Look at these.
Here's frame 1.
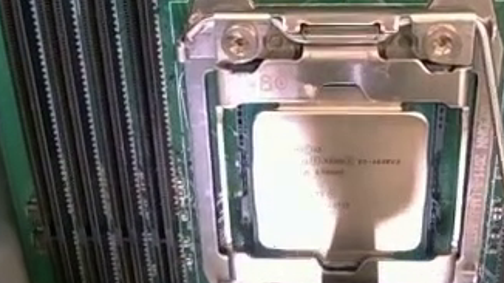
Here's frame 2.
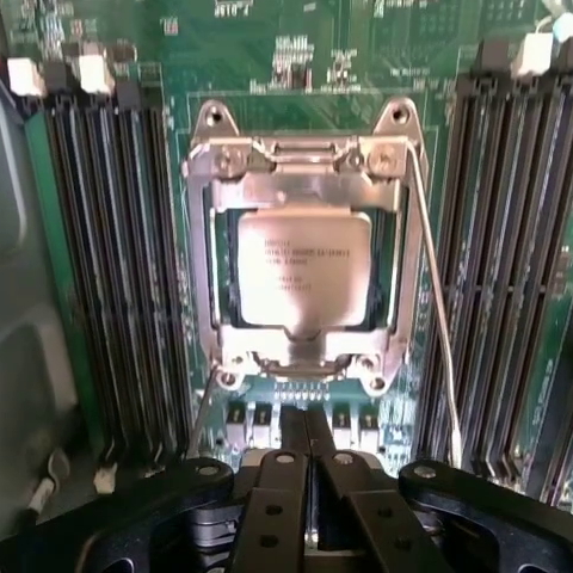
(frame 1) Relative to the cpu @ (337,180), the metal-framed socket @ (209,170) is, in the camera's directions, 0.033 m left, 0.002 m up and 0.008 m forward.
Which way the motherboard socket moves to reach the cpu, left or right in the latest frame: right.
